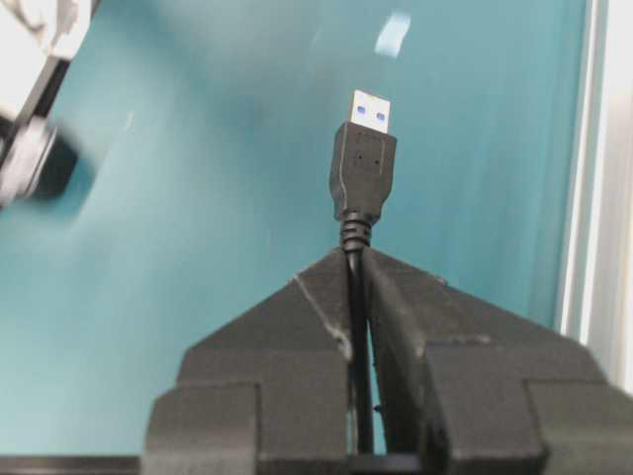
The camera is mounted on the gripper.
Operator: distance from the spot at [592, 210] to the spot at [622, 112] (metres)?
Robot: 0.047 metres.
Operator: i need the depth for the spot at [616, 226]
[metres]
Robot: 0.227 metres.
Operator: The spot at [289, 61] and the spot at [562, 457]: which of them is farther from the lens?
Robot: The spot at [289, 61].
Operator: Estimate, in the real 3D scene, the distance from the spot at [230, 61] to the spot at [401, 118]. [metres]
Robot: 0.077 metres.
